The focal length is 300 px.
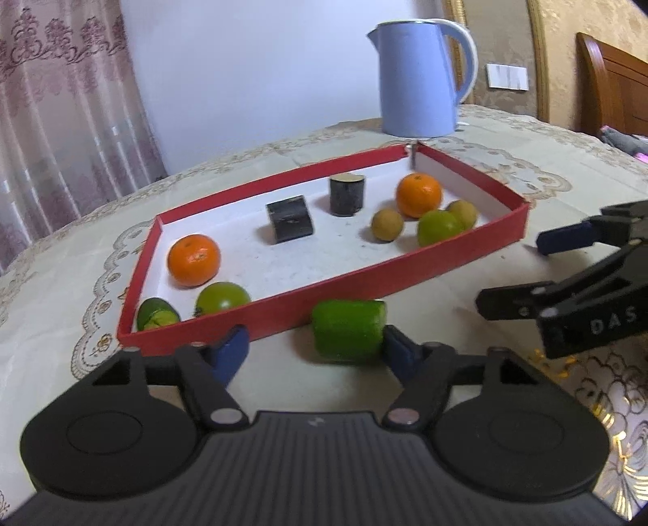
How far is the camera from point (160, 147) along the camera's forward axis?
45.06 inches

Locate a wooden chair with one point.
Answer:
(611, 93)

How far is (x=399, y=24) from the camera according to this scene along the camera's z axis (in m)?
0.40

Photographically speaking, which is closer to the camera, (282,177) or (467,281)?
(467,281)

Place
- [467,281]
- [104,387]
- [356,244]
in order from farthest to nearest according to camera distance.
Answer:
[356,244] > [467,281] > [104,387]

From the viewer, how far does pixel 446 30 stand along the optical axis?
1.303 ft

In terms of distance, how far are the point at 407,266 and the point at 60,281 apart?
416 mm

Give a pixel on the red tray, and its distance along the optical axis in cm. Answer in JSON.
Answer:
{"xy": [405, 279], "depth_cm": 18.6}

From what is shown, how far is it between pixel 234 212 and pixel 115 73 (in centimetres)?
116.7

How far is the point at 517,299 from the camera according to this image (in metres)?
0.13

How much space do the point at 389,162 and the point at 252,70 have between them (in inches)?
36.08

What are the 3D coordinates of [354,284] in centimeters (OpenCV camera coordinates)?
(2.2, 1.6, 17.1)

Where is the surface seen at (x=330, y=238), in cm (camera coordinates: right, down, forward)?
(1.2, -1.6, 26.0)

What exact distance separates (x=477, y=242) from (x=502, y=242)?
3.6 cm

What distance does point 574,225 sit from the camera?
0.16 meters

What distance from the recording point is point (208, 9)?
0.80m

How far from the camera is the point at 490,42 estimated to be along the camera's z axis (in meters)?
0.71

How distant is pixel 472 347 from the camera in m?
0.15

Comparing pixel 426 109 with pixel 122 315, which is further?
pixel 426 109
